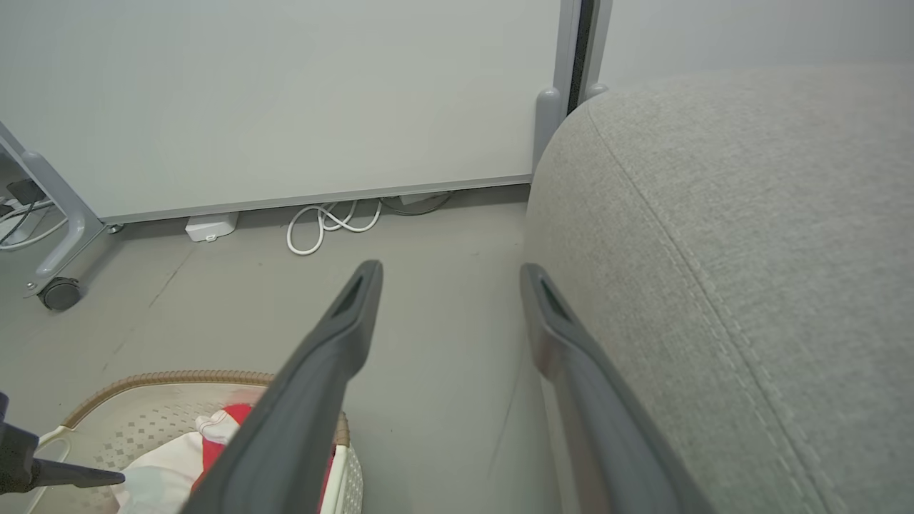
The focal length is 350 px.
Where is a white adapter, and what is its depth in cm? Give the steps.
Pixel: (208, 228)
Edges: (185, 230), (234, 225)
Apparent size = sqrt((234 - 185)**2 + (230 - 225)**2) = 49 px
True size ~ 10.0 cm
Distance = focal length * true size / apparent size = 350 * 10.0 / 49 = 71.4 cm
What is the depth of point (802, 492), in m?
0.096
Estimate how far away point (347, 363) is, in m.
0.079
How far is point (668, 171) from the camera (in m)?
0.199
